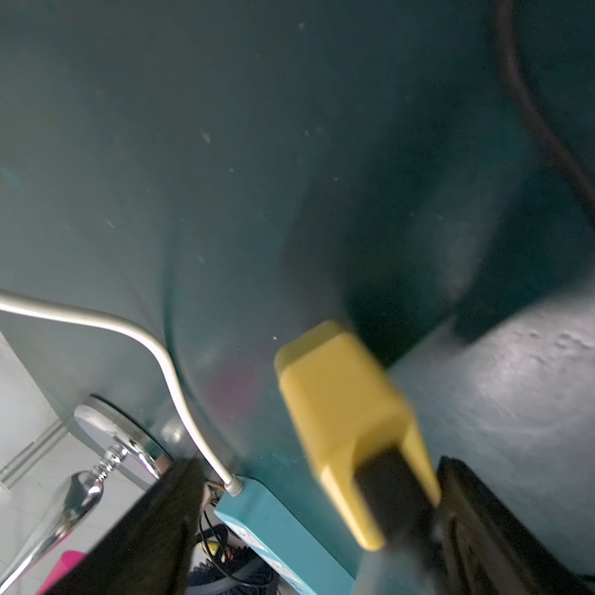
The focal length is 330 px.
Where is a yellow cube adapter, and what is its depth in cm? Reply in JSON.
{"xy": [352, 416], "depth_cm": 7.9}
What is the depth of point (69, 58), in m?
0.113
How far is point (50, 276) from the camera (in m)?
0.240
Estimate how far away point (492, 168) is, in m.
0.072
